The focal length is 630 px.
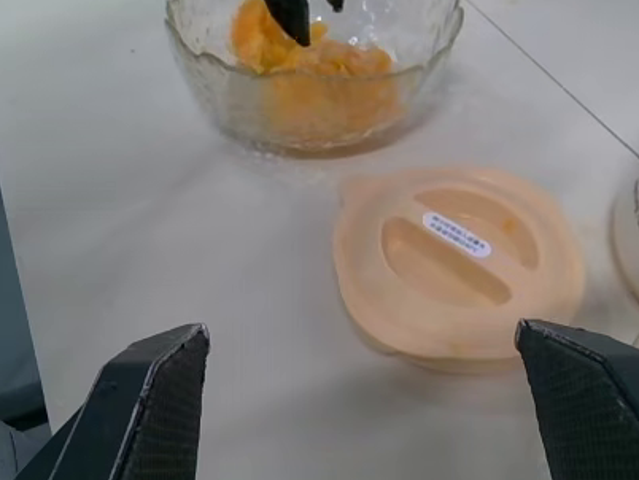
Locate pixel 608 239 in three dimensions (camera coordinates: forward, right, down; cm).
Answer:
(35.5, 16.3, 0.0)

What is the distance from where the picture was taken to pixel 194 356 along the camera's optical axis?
93mm

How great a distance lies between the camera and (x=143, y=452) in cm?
6.5

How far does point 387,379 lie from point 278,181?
0.457ft

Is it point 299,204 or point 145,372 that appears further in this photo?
point 299,204

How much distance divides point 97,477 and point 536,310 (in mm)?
261

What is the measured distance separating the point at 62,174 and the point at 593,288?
0.997 ft

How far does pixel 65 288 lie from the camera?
0.32 metres

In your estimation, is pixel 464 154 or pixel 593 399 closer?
pixel 593 399

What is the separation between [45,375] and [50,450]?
0.24 m

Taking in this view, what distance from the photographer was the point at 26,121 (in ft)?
1.30

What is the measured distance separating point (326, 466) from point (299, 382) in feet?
0.14

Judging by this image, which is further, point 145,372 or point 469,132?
point 469,132

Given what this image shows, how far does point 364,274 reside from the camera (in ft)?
0.99

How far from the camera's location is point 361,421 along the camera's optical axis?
0.28m

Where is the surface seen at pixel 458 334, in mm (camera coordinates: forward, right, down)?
(283, 63, 43)

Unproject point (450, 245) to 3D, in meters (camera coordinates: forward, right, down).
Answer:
(0.308, 0.064, 0.003)

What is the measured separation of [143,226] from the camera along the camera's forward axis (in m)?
0.35

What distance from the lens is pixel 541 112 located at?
1.400ft

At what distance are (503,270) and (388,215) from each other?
0.06m

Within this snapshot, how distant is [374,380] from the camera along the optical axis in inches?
11.40
